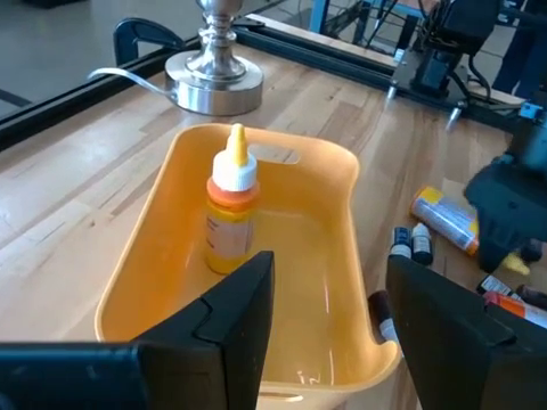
Compute the depth of the spot at x=474, y=298 in camera coordinates. (in centimetres) Reply in plain English.
=> Maybe 7.3 centimeters.
Can you estimate how far the spot at x=256, y=187 is from the spot at x=60, y=183 (centimetres)? Reply in plain English.
=> Approximately 20.3 centimeters.
Is the spot at x=256, y=187 more than 10 centimeters from where the picture was taken? True or false?
=> True
Which is nearer to us in this shot, the spot at x=60, y=183 or the spot at x=303, y=301? Reply in plain English.
=> Should be the spot at x=303, y=301.
Could you figure out which of the spot at x=374, y=59 and the spot at x=435, y=260 is farther away? Reply in plain English.
=> The spot at x=374, y=59 is more distant.
Distance, the spot at x=374, y=59 to the spot at x=474, y=298 (centimetres)? Reply in plain English.
=> They're about 68.5 centimeters apart.
